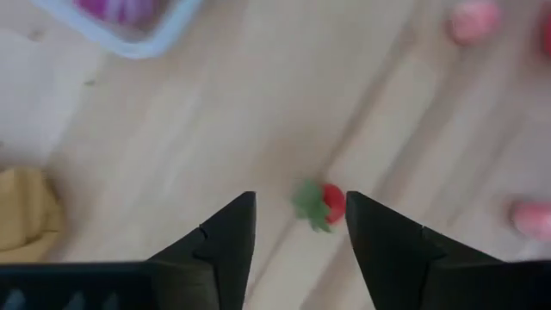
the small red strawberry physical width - 0.04 meters
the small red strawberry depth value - 0.22 meters
